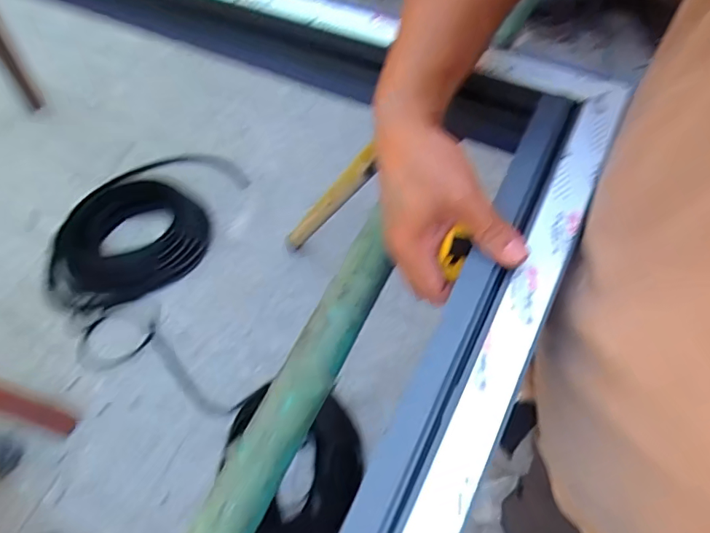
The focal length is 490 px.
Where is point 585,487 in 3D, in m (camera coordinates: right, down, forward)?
(0.174, 0.166, 0.364)

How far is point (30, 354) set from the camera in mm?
1581

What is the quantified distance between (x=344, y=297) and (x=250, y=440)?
5.99 inches

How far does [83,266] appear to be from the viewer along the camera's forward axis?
176.0 centimetres

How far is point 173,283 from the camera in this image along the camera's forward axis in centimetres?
169.9

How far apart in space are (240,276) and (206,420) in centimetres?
48.1

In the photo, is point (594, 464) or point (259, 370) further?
point (259, 370)

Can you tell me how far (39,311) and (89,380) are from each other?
40.7cm

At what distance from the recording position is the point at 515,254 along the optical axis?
354mm

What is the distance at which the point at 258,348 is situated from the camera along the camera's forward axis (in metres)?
1.624

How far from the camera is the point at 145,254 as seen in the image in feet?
5.642

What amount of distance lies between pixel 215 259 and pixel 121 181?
0.509 m

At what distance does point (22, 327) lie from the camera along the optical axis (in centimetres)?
174.2

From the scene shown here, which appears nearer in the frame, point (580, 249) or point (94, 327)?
point (580, 249)

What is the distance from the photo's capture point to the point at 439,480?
1.447 m

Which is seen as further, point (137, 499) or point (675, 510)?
point (137, 499)

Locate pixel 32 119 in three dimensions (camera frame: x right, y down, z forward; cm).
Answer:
(-139.0, -63.5, 211.7)

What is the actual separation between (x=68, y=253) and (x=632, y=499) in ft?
6.389

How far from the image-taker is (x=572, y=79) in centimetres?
44.4

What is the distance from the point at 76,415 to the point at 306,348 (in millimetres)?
1459

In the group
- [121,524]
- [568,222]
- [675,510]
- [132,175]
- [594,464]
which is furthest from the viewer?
[132,175]

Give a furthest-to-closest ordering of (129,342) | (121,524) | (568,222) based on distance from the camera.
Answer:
(129,342) → (121,524) → (568,222)

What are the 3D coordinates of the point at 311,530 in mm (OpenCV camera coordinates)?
(-116, 702, 1302)
